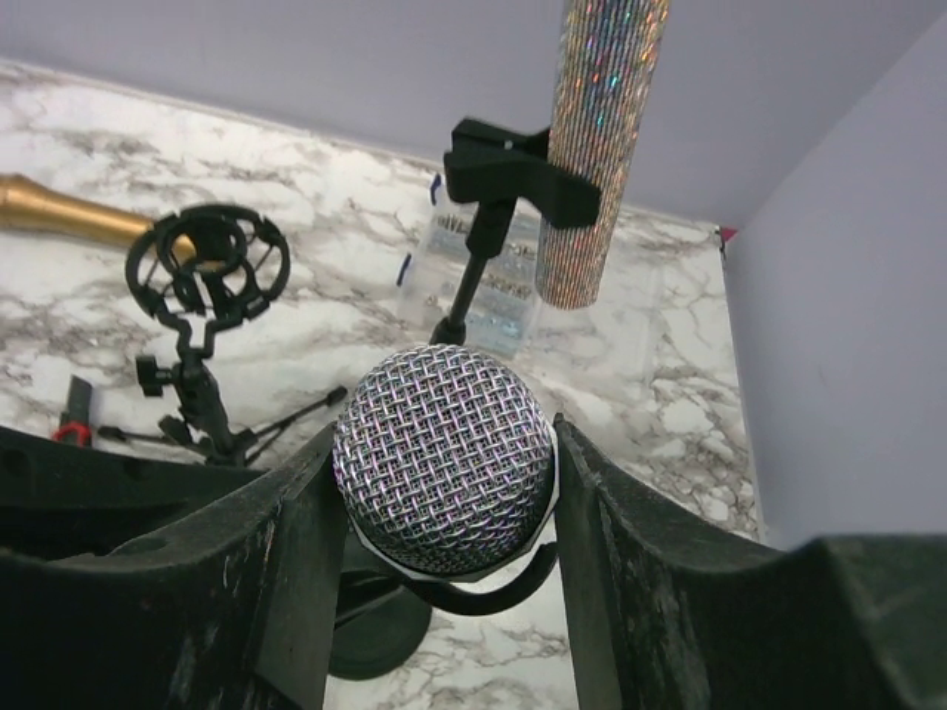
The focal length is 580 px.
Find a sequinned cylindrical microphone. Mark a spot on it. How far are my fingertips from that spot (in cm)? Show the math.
Where the fingertips would meet: pixel (453, 435), depth ~ 14.9 cm
Sequinned cylindrical microphone: pixel (610, 43), depth ~ 21.5 cm
Forward = object depth - fingertip depth = 21.5 - 14.9 = 6.6 cm
Right of the fingertips ~ 5.6 cm
Down from the fingertips ~ -13.7 cm
Total distance = sqrt(forward**2 + right**2 + down**2) = sqrt(6.6**2 + 5.6**2 + (-13.7)**2) = 16.2 cm
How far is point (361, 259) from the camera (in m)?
0.612
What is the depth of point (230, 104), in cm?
66.4
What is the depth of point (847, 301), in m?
0.568
